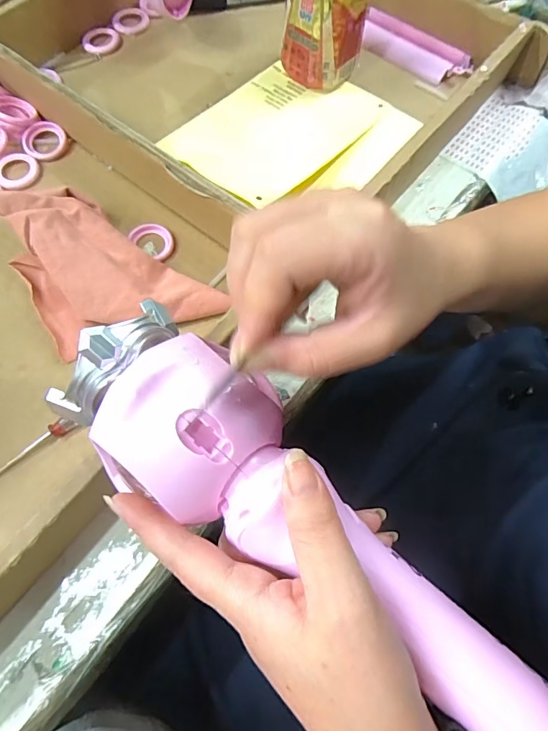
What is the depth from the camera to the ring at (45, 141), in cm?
39.3
